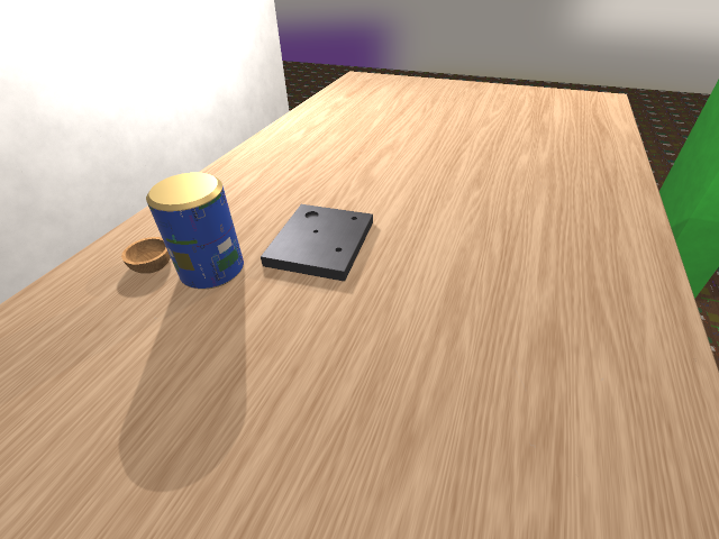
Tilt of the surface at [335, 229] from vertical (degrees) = 90 degrees
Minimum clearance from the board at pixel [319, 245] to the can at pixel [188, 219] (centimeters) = 2.2 centimeters
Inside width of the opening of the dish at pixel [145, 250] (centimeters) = 4.5 centimeters
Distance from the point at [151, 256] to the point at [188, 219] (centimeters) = 14.0 centimeters
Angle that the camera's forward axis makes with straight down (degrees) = 49 degrees
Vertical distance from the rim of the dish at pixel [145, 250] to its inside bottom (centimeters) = 1.6 centimeters
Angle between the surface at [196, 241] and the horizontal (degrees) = 90 degrees
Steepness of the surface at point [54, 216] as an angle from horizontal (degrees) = 90 degrees
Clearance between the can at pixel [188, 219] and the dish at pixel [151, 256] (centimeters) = 1.5 centimeters
